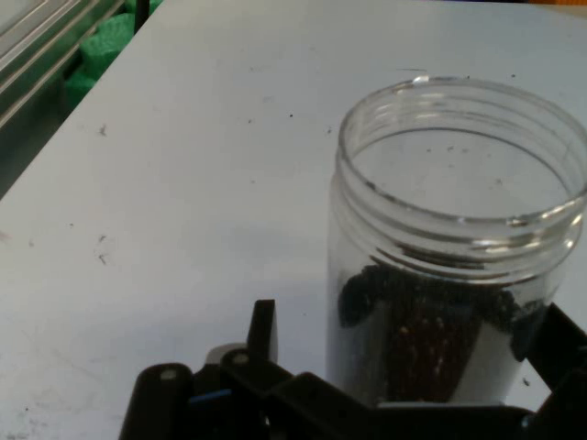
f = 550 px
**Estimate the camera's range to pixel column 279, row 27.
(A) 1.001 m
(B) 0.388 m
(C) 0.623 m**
C

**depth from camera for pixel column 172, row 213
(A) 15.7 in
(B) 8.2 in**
A

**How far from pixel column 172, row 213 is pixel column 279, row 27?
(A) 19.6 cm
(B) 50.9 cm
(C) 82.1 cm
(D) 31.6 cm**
D

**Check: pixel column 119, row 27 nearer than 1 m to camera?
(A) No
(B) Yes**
B

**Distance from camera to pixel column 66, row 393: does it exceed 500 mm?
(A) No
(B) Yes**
A

